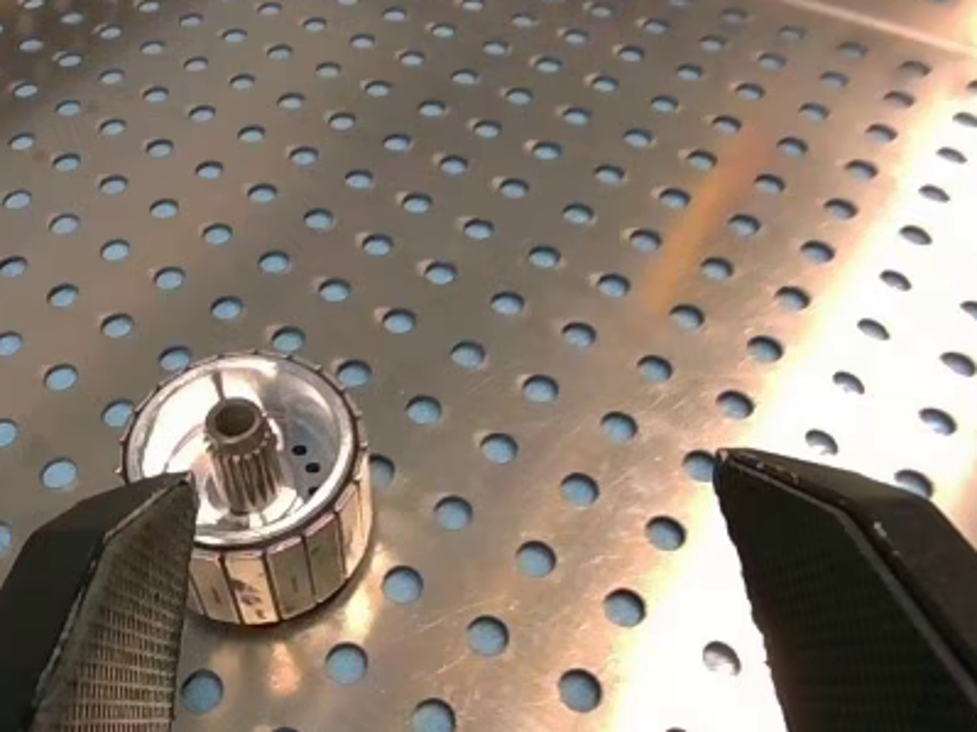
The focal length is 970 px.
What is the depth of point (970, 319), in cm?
20.1
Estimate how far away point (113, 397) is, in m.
0.192
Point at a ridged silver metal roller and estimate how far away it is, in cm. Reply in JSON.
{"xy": [258, 427], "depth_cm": 13.8}
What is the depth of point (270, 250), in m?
0.218
